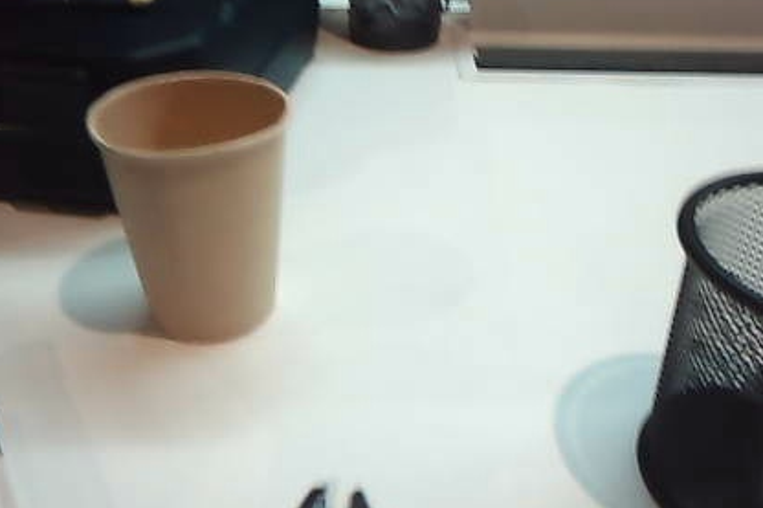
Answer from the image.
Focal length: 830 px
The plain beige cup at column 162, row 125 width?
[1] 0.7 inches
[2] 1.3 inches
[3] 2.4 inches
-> 3
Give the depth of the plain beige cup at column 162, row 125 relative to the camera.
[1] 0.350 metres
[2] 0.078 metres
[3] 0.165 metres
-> 1
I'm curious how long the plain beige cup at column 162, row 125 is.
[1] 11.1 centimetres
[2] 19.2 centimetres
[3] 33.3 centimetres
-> 1
